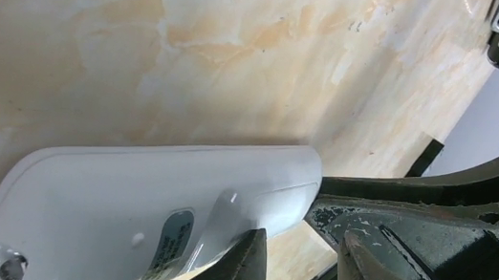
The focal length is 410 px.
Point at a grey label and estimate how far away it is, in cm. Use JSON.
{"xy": [170, 238], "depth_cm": 10.9}
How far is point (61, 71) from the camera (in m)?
0.08
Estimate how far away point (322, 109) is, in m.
0.19
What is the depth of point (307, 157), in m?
0.18
